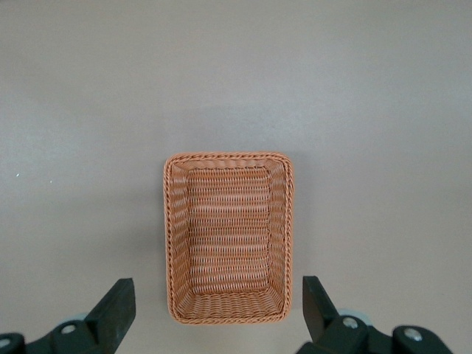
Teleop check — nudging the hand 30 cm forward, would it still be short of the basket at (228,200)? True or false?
true
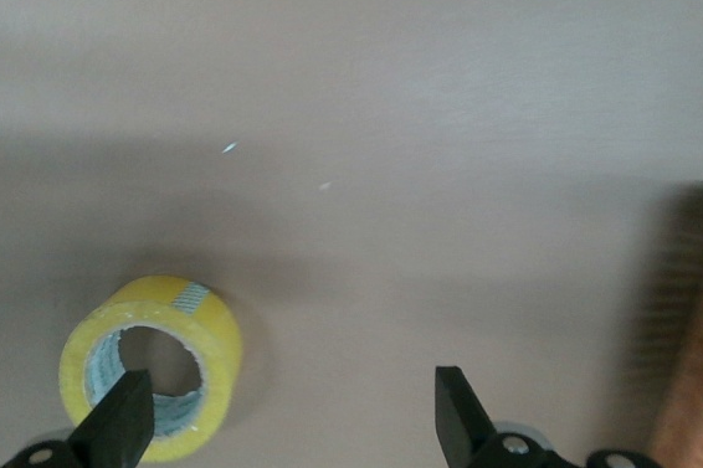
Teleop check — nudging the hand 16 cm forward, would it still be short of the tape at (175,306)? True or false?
false
